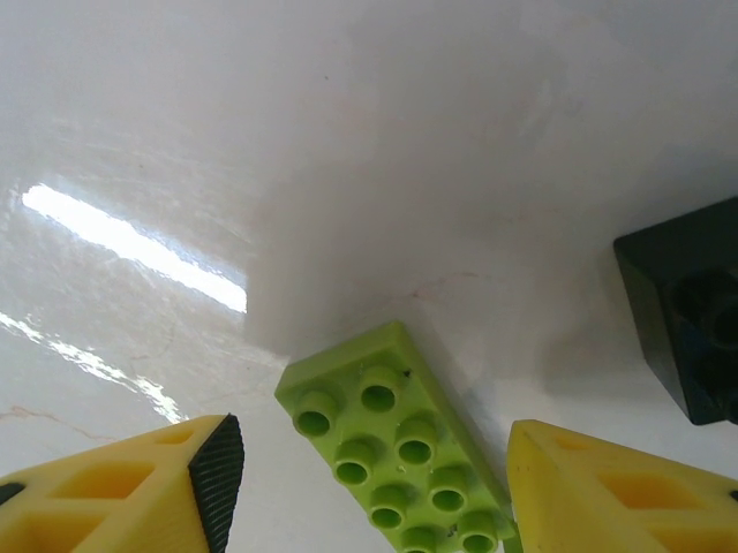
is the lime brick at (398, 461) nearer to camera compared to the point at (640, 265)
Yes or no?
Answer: no
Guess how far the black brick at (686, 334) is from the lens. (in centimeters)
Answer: ~7.2 cm
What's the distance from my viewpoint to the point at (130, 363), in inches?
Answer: ~4.5 in
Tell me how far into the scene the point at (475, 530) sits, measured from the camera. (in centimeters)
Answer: ~10.8 cm
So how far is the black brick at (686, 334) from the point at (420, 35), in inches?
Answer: ~2.6 in
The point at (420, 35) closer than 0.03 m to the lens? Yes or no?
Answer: no
